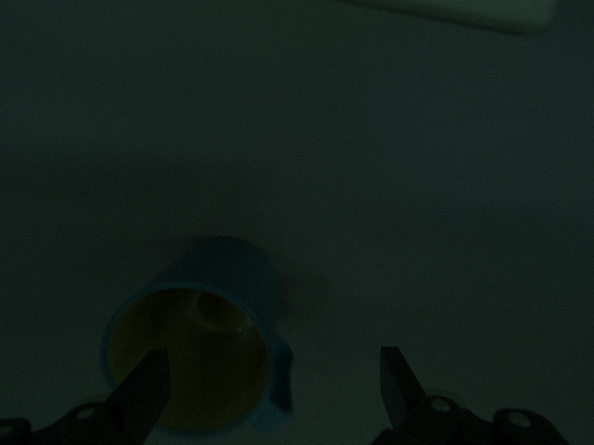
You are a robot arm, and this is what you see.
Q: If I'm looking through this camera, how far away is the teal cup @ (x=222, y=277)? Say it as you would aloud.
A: one hundred eighty-three millimetres
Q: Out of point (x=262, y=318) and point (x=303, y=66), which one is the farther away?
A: point (x=303, y=66)
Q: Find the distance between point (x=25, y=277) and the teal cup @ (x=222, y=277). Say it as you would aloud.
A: one hundred seventy-six millimetres
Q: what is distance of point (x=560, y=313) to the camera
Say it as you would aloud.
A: two hundred fifty-five millimetres
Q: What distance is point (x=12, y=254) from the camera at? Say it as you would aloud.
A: two hundred fifty-four millimetres
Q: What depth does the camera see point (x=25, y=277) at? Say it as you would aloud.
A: two hundred fifty-seven millimetres
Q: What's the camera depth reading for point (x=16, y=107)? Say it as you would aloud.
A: two hundred thirty-four millimetres
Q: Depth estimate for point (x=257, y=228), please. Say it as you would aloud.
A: two hundred forty-six millimetres
